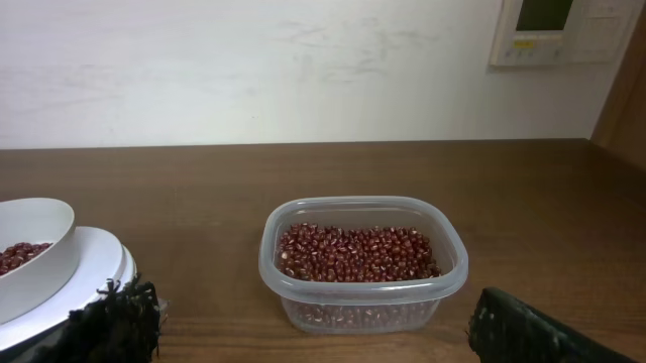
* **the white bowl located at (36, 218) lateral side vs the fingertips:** left
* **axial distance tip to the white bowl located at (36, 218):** 18.6 centimeters
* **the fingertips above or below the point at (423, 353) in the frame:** above
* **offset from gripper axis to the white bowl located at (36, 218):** 26.5 centimeters to the left and 8.6 centimeters down
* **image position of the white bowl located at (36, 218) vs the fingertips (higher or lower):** higher
